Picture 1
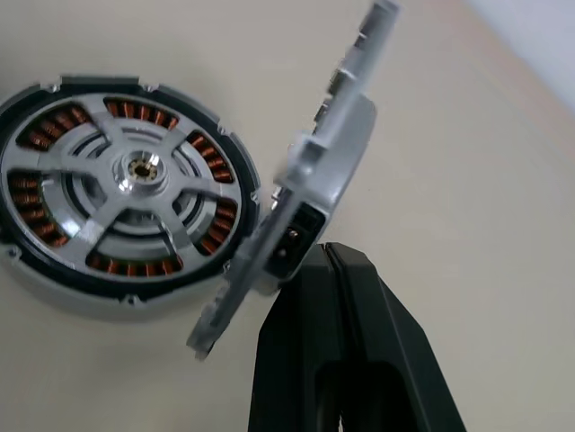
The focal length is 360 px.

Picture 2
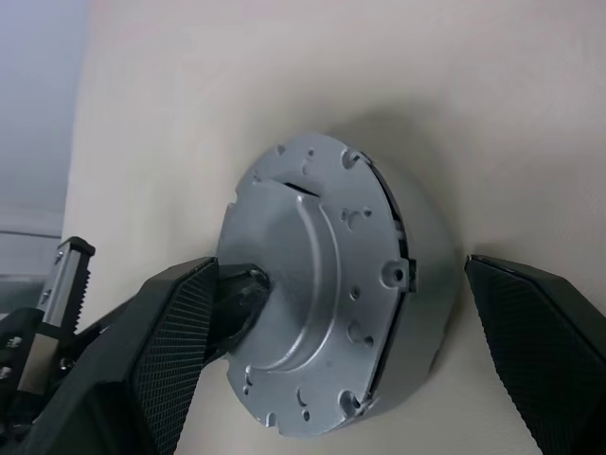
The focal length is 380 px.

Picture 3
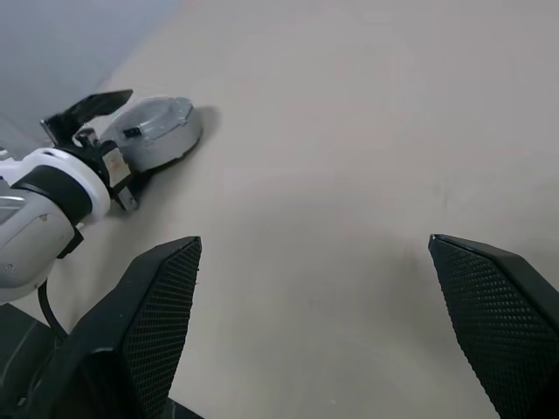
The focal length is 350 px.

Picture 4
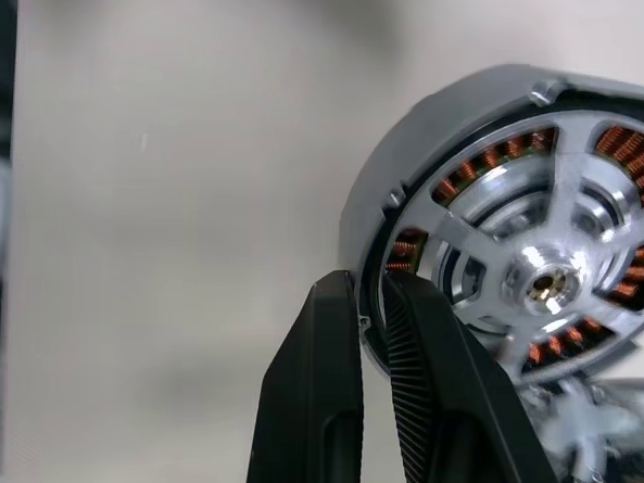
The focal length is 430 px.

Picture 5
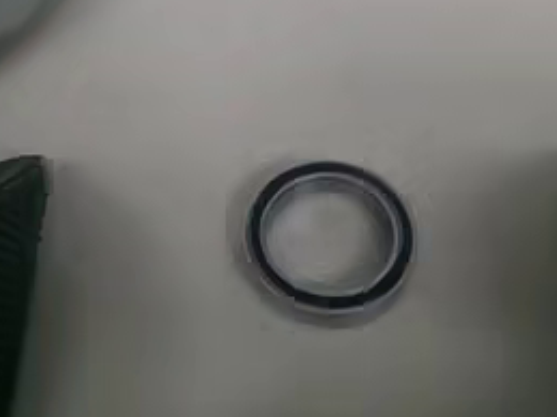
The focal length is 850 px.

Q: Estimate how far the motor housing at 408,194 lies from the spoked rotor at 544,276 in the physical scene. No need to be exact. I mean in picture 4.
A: 35 mm
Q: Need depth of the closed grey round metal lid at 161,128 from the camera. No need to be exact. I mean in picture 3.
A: 296 mm
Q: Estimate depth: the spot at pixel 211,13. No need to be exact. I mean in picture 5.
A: 120 mm
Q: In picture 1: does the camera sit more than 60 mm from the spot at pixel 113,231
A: Yes
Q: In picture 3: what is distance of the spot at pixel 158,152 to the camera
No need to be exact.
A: 298 mm
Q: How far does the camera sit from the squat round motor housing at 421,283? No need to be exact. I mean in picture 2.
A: 87 mm
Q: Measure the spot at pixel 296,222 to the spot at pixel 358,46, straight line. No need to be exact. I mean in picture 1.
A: 38 mm
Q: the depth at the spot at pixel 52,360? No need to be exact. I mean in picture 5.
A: 95 mm
